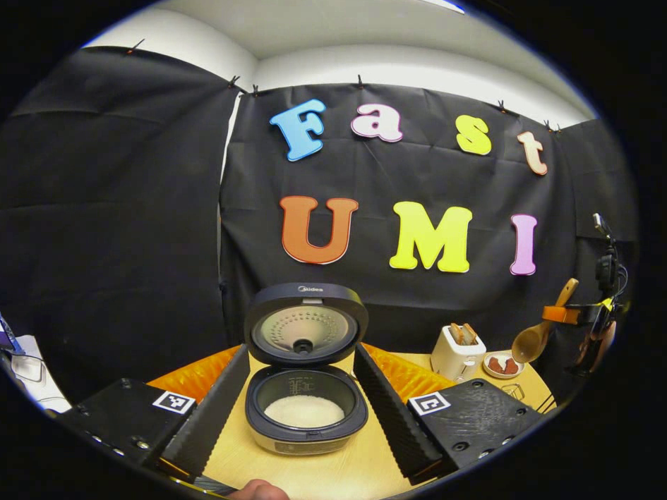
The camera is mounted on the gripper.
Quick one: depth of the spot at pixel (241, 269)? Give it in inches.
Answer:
33.8 in.
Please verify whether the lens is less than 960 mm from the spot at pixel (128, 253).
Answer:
Yes.
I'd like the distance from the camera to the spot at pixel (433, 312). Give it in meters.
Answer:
0.738 m.
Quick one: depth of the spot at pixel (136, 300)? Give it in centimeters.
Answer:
50.3 cm.
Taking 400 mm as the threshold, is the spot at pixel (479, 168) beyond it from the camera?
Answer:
Yes.
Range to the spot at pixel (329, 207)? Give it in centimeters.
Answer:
76.1 cm.
